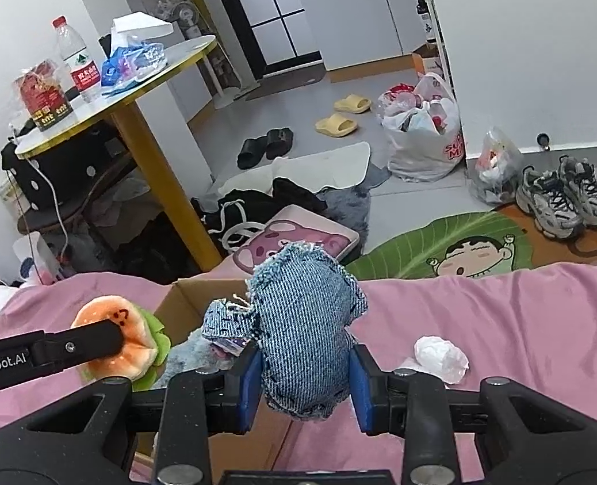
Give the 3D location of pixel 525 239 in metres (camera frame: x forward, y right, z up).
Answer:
(1.017, 0.597, 0.010)

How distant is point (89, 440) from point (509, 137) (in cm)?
137.4

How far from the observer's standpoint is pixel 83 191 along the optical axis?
1266mm

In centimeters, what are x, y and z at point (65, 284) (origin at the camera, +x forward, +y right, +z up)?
(69.1, -42.1, -7.4)

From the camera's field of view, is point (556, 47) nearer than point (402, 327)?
No

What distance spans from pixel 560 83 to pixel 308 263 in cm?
125.7

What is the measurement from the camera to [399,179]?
4.700 ft

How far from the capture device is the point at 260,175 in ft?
5.81

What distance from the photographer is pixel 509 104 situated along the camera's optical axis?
113.4cm

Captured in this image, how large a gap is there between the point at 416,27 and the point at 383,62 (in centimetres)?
29.0

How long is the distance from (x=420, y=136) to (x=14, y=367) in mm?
1265

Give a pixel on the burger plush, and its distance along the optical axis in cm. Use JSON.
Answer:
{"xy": [140, 356], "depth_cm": 20.5}

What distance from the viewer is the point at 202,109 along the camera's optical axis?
278.7 cm

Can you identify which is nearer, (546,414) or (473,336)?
(546,414)

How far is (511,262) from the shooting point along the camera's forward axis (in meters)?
0.98

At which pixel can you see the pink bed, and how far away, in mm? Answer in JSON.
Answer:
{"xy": [554, 324], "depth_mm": 340}

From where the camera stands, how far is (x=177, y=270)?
4.197ft

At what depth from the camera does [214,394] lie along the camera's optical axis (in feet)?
0.31

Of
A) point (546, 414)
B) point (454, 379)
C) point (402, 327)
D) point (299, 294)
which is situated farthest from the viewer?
point (402, 327)
